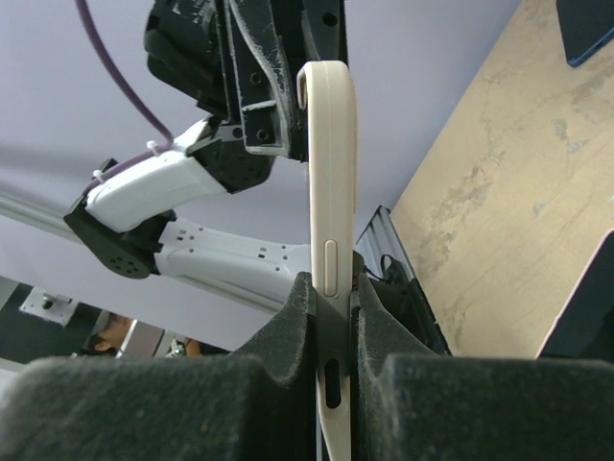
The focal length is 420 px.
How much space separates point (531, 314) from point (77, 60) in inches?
29.53

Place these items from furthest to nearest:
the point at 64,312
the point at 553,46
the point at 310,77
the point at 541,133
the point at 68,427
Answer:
the point at 64,312 → the point at 553,46 → the point at 541,133 → the point at 310,77 → the point at 68,427

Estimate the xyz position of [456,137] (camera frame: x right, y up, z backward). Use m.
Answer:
(0.238, 0.148, -0.649)

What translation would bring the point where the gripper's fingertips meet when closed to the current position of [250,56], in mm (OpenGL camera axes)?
(-40, 112, -80)

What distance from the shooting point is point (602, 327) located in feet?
0.932

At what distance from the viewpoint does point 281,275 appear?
518 millimetres

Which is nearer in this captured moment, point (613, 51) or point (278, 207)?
point (613, 51)

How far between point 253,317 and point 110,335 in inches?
29.05

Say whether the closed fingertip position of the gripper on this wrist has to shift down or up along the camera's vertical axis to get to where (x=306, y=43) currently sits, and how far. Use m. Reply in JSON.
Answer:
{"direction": "up", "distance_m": 0.111}

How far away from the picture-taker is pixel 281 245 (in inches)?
21.29

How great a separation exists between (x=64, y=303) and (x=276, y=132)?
1.222 meters

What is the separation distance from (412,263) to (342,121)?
53.9 cm

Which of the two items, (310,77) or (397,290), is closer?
(310,77)

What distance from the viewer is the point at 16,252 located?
104.7 centimetres

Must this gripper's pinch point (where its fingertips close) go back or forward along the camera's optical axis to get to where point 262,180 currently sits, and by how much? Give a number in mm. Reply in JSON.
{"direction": "forward", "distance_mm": 229}

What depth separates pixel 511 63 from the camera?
57.5 centimetres

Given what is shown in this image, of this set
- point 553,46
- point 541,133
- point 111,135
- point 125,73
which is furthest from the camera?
point 111,135

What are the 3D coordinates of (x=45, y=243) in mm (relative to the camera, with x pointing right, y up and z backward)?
(-614, -31, -1024)

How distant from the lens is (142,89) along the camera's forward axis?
71.4 cm

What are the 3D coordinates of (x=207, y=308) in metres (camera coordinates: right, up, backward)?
(-0.258, -0.205, -1.109)

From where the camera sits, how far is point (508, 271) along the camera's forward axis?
0.416 m

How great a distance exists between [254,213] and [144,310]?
508mm

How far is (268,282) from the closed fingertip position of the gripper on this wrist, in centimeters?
39.0

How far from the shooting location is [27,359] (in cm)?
113.7

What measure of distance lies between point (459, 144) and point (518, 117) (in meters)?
0.130

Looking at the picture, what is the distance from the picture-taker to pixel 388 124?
2.435 ft

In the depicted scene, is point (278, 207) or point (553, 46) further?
point (278, 207)
